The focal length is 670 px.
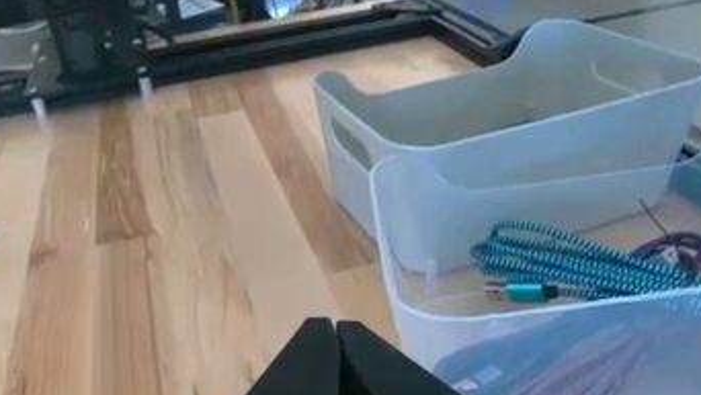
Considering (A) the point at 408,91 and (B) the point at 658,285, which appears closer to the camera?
(B) the point at 658,285

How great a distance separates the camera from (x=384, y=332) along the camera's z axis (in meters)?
0.335

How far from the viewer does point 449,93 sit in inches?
18.59

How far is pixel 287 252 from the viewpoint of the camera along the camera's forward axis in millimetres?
401

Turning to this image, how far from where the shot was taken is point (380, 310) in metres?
0.351

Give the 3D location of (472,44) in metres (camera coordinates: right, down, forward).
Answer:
(0.111, -0.142, 0.646)

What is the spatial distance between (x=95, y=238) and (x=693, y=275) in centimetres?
33.9

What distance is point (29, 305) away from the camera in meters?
0.367

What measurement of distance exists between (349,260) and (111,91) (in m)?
0.381

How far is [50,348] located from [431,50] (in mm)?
490

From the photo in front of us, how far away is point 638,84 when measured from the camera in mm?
436

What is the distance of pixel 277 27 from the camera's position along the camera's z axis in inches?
29.54

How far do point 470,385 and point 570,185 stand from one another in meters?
0.174

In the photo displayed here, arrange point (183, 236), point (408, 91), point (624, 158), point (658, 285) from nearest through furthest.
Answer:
point (658, 285)
point (624, 158)
point (183, 236)
point (408, 91)

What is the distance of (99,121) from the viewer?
604 millimetres

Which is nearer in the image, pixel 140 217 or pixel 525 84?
pixel 140 217

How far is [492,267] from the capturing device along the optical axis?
32.8cm

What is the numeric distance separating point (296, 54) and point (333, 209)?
311 millimetres

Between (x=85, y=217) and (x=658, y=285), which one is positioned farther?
(x=85, y=217)

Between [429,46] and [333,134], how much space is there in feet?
1.094

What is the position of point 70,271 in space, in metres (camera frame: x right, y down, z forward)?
(-0.173, 0.045, 0.396)

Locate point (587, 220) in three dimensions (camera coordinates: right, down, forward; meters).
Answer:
(0.128, 0.013, 0.382)

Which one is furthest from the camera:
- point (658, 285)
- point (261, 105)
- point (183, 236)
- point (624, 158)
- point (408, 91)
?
point (261, 105)
